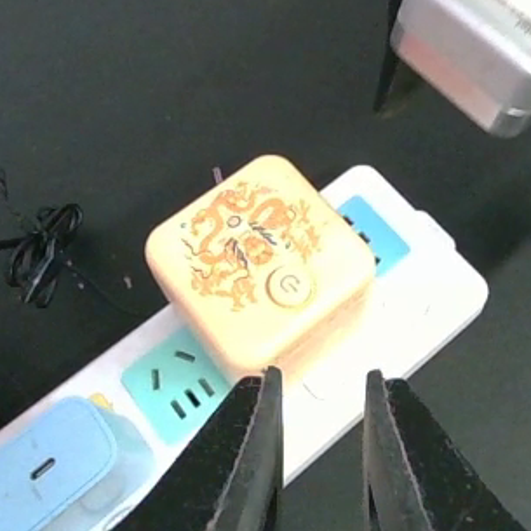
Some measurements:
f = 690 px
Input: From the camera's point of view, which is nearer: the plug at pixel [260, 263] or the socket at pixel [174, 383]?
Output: plug
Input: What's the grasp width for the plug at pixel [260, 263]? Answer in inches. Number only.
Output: 2.2
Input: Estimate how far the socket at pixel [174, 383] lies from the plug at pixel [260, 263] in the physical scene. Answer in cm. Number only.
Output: 7.4
